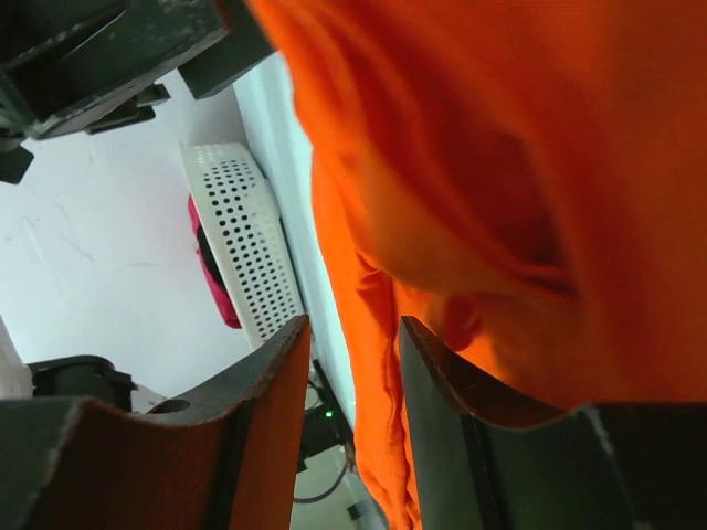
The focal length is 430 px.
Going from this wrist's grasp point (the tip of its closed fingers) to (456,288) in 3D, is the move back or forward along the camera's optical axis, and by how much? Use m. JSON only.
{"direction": "back", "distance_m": 0.061}

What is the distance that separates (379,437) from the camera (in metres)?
0.334

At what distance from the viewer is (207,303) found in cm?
80.0

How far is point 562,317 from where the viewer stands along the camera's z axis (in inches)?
3.35

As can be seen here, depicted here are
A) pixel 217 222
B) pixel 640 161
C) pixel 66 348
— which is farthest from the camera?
pixel 66 348

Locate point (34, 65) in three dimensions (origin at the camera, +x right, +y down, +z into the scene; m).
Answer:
(-0.122, -0.076, 0.161)

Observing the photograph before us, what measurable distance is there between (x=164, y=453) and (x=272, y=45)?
23.1 centimetres

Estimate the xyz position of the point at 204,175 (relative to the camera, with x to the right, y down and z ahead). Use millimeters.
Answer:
(-177, -108, 496)

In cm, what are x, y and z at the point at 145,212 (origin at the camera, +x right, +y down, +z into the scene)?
(-32.2, -8.4, 64.7)

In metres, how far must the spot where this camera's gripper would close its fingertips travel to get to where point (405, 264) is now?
0.061

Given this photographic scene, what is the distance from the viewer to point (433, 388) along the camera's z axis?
83 millimetres

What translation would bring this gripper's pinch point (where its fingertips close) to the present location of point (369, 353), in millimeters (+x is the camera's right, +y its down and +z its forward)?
(8, 37, 124)

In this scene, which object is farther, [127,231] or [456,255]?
[127,231]

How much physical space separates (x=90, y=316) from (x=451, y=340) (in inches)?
29.11

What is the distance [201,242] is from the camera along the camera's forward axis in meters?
0.531

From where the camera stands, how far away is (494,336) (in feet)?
0.407

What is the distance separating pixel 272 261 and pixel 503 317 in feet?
1.444

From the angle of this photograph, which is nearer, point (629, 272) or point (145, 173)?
point (629, 272)

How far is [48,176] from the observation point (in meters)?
0.559

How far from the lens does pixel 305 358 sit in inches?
5.13

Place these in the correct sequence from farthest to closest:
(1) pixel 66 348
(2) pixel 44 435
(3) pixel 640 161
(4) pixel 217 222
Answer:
(1) pixel 66 348
(4) pixel 217 222
(3) pixel 640 161
(2) pixel 44 435

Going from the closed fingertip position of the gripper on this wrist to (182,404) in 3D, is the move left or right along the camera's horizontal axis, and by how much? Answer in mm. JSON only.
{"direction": "left", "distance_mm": 27}

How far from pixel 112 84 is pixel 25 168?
0.162 meters

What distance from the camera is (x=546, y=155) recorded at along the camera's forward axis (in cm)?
7.2

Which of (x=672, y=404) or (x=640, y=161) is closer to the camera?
(x=672, y=404)

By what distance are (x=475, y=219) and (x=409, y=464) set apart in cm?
28.9

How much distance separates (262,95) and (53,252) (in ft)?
1.486
